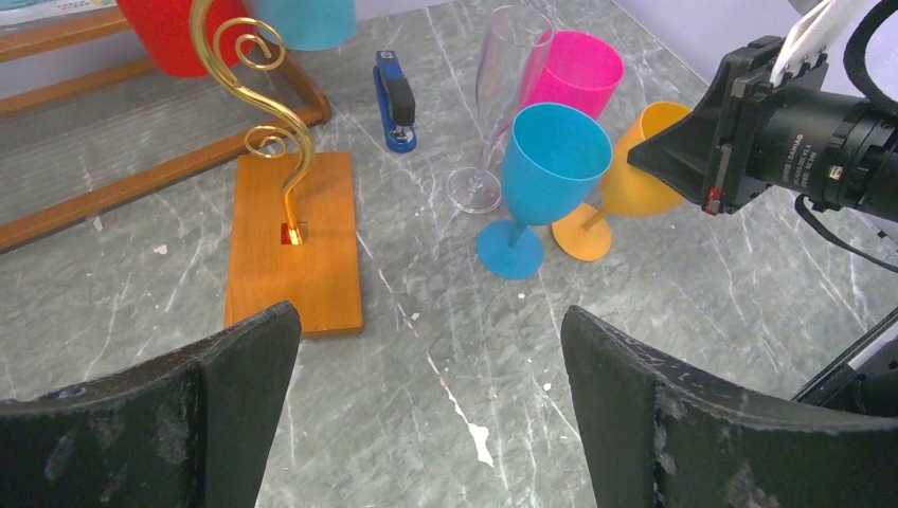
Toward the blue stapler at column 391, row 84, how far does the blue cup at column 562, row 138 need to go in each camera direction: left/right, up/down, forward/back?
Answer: left: 16.7 centimetres, up: 9.6 centimetres, forward: 12.8 centimetres
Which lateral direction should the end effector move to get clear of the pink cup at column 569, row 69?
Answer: left
